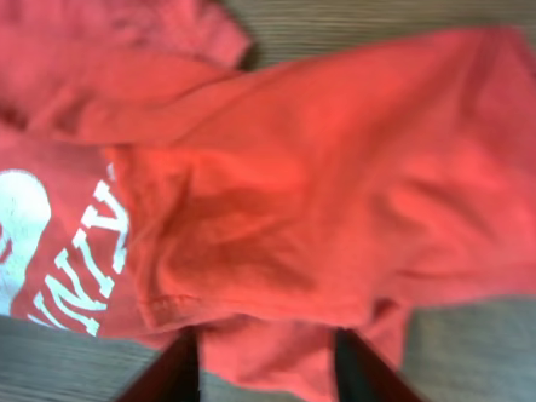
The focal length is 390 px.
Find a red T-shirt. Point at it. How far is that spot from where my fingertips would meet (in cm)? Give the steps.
Where the fingertips would meet: at (274, 345), depth ~ 9.5 cm
Red T-shirt: at (347, 188), depth ~ 16.2 cm
Ahead = object depth - fingertip depth = 16.2 - 9.5 = 6.7 cm
Right of the fingertips ~ 3.0 cm
Down from the fingertips ~ -4.0 cm
Total distance = sqrt(ahead**2 + right**2 + down**2) = sqrt(6.7**2 + 3.0**2 + (-4.0)**2) = 8.4 cm
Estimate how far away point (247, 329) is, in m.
0.19
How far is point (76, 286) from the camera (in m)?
0.19
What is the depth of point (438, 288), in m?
0.17
